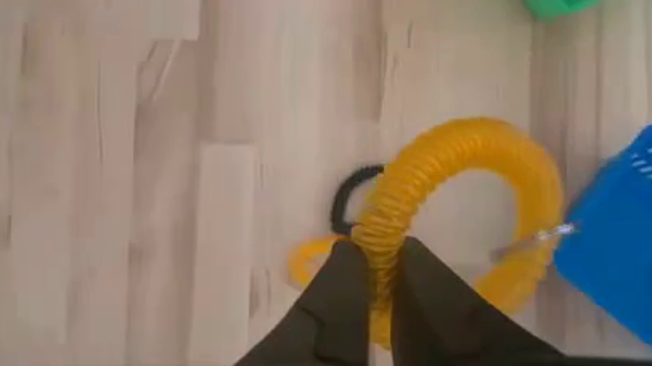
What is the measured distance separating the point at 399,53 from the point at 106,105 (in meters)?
0.227

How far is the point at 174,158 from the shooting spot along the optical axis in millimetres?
393

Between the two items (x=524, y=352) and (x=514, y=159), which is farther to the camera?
(x=514, y=159)

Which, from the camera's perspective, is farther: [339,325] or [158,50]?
[158,50]

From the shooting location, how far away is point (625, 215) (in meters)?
0.380

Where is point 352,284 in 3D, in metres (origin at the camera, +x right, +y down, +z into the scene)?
(0.004, 0.016, 0.081)

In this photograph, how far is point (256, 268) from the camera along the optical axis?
0.388m

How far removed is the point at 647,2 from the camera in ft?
1.273

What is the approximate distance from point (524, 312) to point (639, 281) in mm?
86

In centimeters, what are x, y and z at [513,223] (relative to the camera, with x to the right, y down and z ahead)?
(13.9, 3.0, 38.6)

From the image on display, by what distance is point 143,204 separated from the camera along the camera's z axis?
392mm

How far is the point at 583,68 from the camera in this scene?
38.8 cm

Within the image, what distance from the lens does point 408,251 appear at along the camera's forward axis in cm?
9.3

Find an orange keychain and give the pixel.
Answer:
(456,187)

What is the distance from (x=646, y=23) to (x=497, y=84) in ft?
0.401

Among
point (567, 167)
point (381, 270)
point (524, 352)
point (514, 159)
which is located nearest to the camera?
point (524, 352)

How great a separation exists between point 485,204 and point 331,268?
0.320 metres

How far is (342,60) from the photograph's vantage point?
0.392 m
